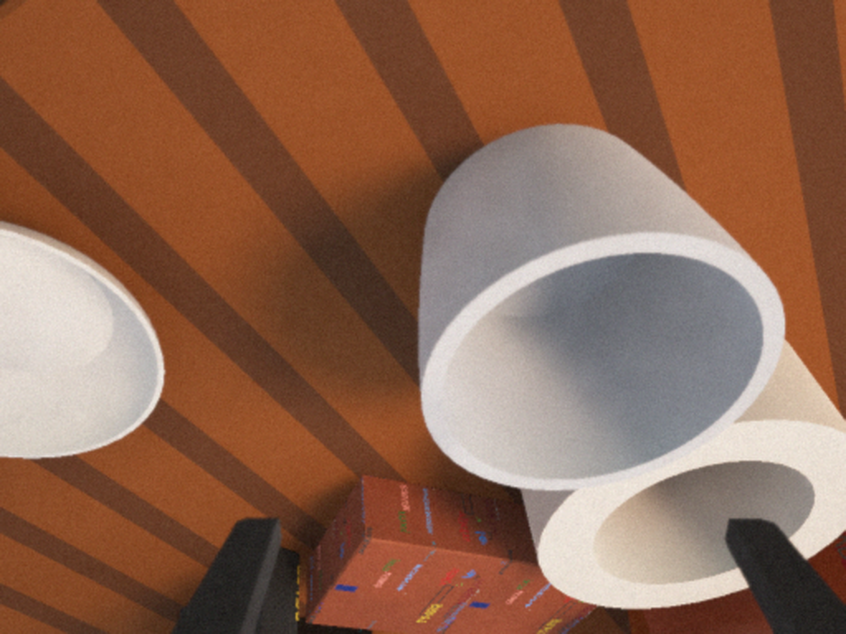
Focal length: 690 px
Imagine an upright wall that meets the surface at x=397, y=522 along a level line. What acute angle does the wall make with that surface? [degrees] 0
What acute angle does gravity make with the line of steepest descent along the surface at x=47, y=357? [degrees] 90
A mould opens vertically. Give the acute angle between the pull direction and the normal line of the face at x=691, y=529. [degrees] 90
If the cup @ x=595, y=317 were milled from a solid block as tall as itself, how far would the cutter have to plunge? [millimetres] 59
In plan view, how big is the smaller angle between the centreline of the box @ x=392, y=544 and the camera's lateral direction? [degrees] 25
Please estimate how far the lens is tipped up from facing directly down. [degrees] 42
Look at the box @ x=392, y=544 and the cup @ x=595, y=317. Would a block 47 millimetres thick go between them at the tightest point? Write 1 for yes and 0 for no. 1
